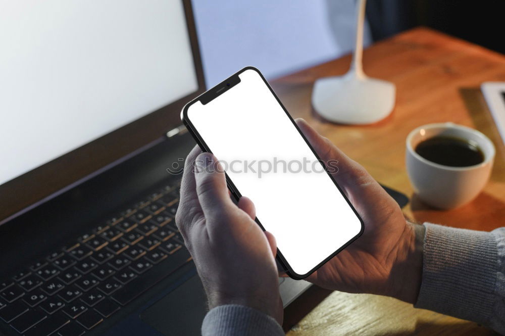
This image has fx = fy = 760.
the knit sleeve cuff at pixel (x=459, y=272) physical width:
7.0 cm
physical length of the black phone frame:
15.1 cm
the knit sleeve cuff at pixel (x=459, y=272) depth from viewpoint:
57.6 cm
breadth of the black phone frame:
6.7 cm
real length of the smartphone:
15.5 cm
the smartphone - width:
6.8 cm
